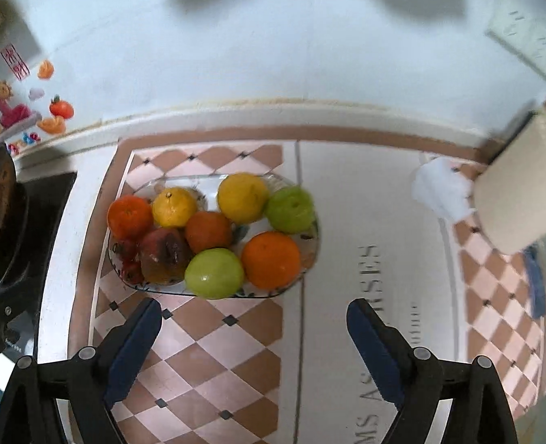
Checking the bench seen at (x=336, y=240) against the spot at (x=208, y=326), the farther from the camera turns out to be the bench seen at (x=336, y=240).
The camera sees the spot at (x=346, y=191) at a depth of 350 mm.
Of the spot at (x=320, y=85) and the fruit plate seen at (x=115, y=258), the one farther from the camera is the spot at (x=320, y=85).
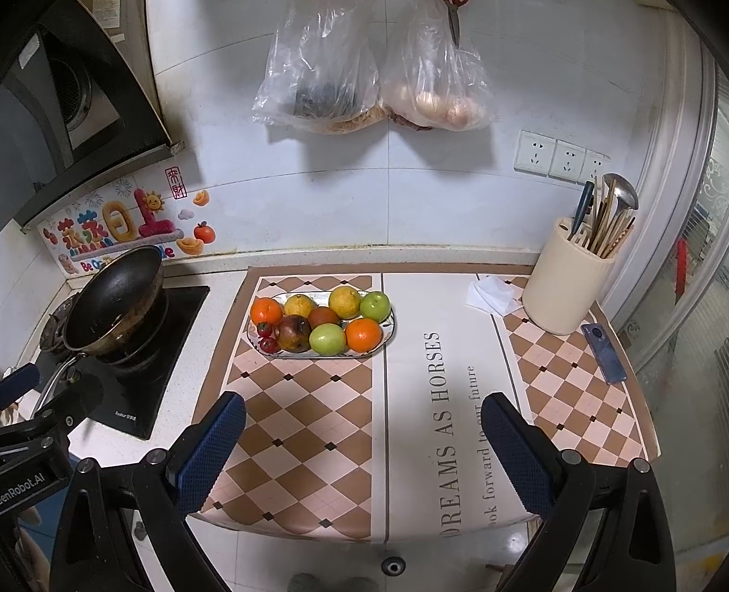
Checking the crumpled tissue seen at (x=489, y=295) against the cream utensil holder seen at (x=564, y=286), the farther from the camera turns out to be the crumpled tissue.
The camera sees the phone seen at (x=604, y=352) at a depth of 465 mm.
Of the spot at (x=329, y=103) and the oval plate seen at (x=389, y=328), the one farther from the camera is the oval plate seen at (x=389, y=328).
